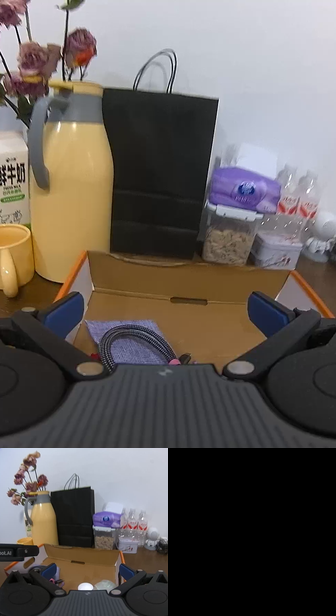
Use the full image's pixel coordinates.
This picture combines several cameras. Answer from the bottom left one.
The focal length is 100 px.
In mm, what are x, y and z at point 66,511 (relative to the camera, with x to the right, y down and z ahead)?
(-98, -112, 521)

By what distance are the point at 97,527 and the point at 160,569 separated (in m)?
0.348

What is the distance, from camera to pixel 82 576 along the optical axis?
300mm

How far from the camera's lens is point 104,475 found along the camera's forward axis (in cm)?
51.1

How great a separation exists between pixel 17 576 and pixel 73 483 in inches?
24.39

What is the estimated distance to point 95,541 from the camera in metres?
0.494

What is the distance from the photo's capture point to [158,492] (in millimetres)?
436

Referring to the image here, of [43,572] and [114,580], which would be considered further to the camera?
[114,580]

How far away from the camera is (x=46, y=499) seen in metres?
0.420

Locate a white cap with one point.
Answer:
(85, 587)

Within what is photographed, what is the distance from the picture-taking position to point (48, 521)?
1.393ft

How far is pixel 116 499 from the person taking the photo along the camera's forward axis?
0.530 m

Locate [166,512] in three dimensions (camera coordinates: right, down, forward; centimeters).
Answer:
(52.9, -14.6, 44.7)

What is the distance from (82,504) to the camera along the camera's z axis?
477 mm

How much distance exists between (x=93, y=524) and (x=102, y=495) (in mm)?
206

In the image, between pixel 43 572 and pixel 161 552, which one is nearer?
pixel 43 572

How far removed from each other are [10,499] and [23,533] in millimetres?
414
